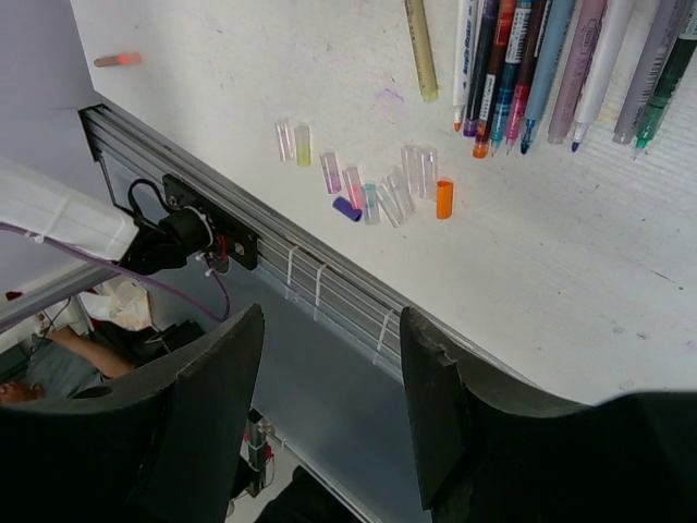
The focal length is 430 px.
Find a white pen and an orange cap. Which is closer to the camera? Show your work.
White pen: at (615, 22), depth ≈ 22.3 cm
Orange cap: at (447, 187), depth ≈ 34.2 cm
Comparison: 22.3 < 34.2
Answer: white pen
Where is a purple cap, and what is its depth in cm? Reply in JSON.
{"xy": [342, 204], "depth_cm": 42.6}
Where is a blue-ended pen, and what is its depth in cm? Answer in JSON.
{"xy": [546, 62], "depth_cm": 25.3}
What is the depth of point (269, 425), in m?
0.927
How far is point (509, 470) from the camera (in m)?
0.057
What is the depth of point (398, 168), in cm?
36.9
